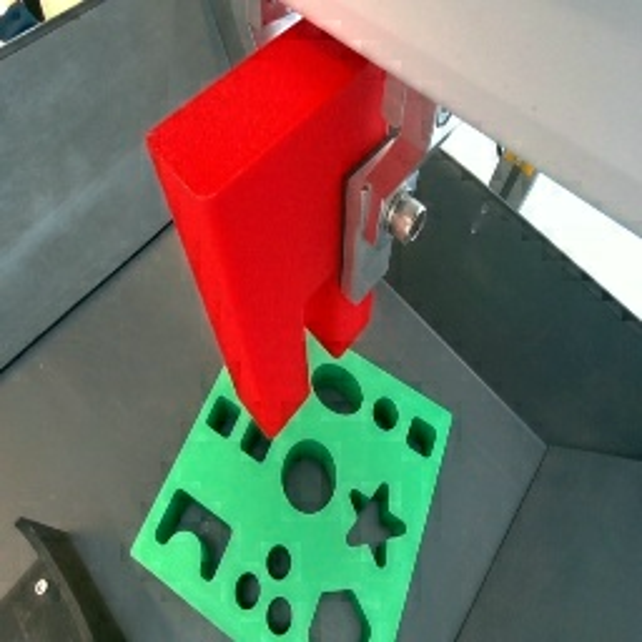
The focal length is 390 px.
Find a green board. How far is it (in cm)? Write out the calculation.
Pixel: (322, 522)
Endpoints: (173, 465), (423, 531)
Size in pixels = sqrt((423 - 173)^2 + (531 - 465)^2) = 259 px
True size: about 24.0 cm
Distance from the camera = focal length * true size / size in pixels = 390 * 24.0 / 259 = 36.1 cm
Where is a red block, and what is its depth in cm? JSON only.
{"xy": [252, 171], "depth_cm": 9.6}
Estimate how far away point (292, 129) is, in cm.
9.8
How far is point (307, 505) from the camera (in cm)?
40.6
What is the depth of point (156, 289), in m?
0.498
